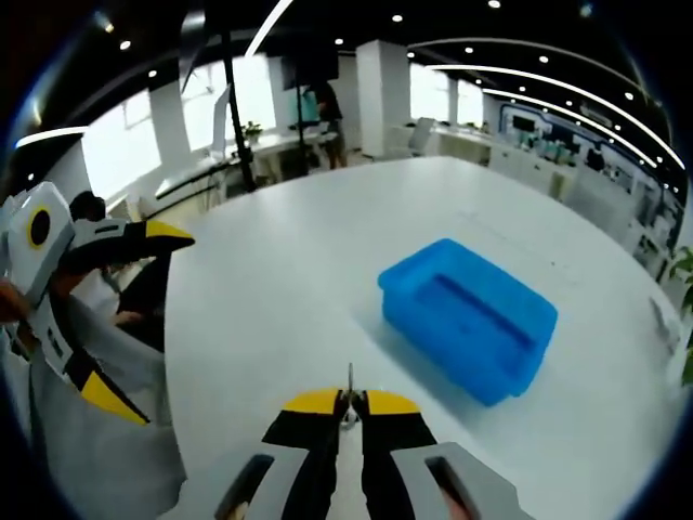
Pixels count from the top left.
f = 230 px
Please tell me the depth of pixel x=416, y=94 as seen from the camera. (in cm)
The depth is 309.0 cm.
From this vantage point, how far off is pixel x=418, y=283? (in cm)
The depth is 27.2 cm.
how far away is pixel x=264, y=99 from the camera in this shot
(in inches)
Looks like 103.8 in.
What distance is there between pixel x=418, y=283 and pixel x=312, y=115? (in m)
Best guess: 1.597 m.
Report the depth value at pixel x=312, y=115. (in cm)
Estimated at 132.0 cm.
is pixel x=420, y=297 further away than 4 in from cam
Yes
